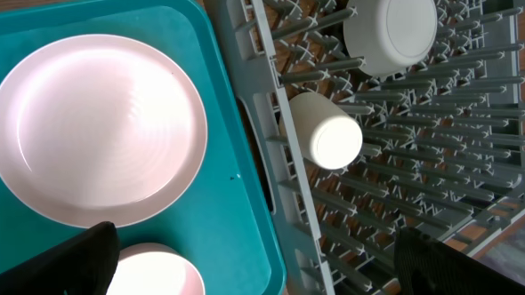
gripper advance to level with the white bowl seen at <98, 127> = 18.9 cm
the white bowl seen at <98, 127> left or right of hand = left
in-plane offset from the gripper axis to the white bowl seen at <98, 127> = 15.8 cm left / 4.6 cm down
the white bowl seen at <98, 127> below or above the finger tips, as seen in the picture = above
